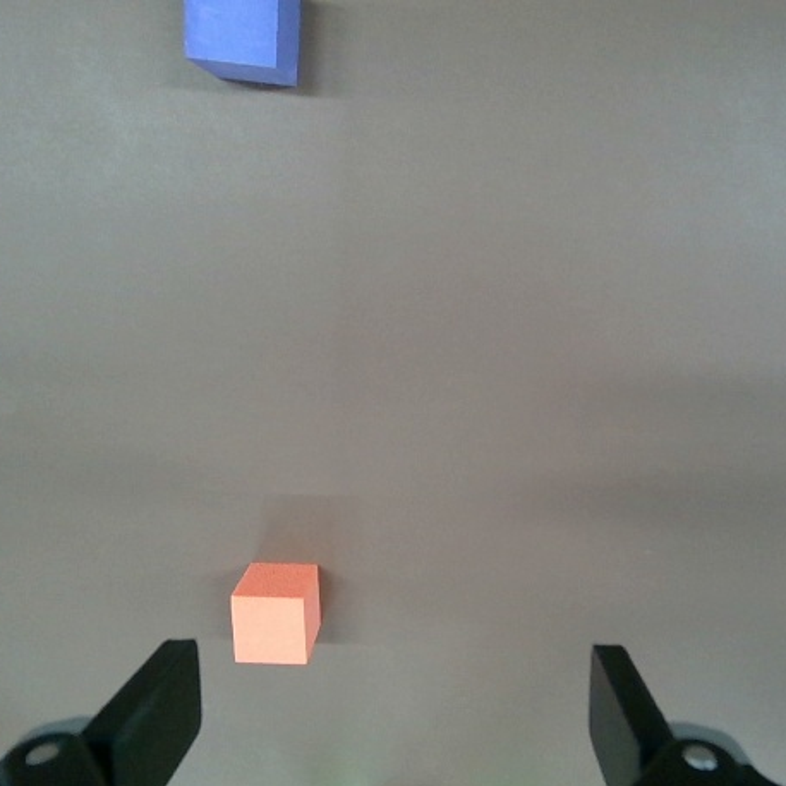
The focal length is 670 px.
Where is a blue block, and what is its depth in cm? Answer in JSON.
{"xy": [237, 38], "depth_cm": 42.2}
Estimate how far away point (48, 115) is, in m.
0.489
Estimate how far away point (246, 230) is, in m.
0.512
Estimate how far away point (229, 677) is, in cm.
62.4
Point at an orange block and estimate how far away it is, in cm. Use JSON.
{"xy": [275, 599], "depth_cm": 53.7}
